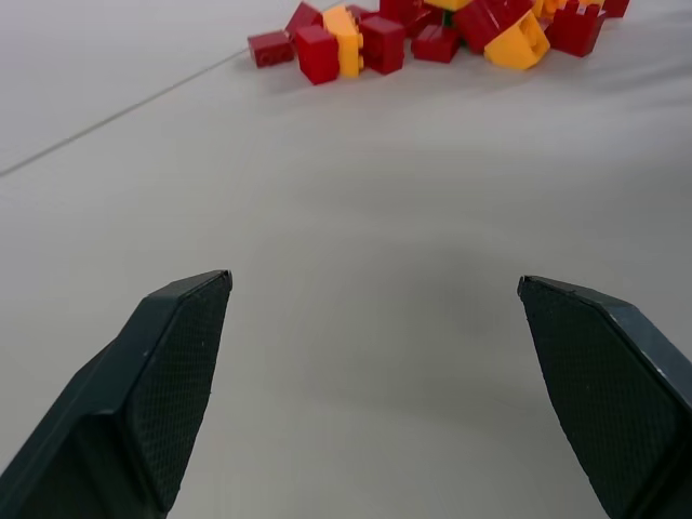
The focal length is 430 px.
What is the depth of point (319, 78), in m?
0.29
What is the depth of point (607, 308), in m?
0.07
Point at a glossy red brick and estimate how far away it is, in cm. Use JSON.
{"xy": [270, 49], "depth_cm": 31.2}
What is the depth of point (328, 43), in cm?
28.6
